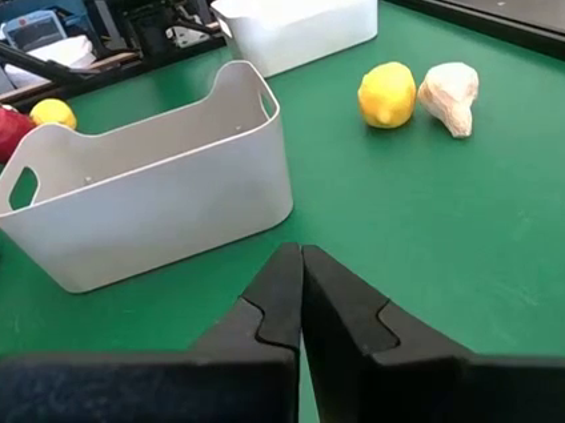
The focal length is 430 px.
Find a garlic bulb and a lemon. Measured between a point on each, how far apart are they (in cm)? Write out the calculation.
Garlic bulb: pixel (449, 85), depth ~ 33.4 cm
Lemon: pixel (387, 89), depth ~ 34.8 cm
Gap in the image plane ~ 4.5 cm
Depth gap = 34.8 - 33.4 = 1.4 cm
Total distance = sqrt(gap in the image plane**2 + depth gap**2) = sqrt(4.5**2 + 1.4**2) = 4.7 cm
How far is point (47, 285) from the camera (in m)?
0.318
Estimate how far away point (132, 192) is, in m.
0.257
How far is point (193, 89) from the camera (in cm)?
57.5
